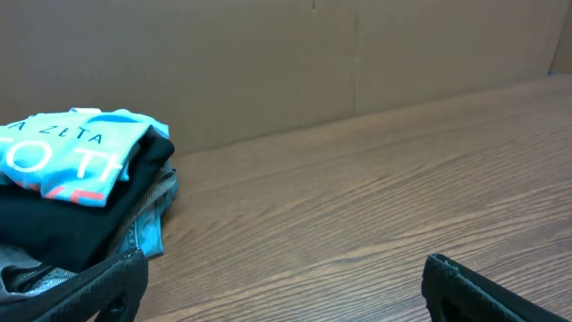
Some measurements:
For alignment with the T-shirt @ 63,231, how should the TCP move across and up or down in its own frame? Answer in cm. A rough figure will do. left by 21; down by 11
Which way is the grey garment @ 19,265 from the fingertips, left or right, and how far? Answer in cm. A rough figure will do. left by 24
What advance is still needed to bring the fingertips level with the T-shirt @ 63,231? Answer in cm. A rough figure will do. 14
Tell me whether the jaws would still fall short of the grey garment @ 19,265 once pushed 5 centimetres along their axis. yes
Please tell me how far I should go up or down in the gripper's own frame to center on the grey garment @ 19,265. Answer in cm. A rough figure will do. down by 13
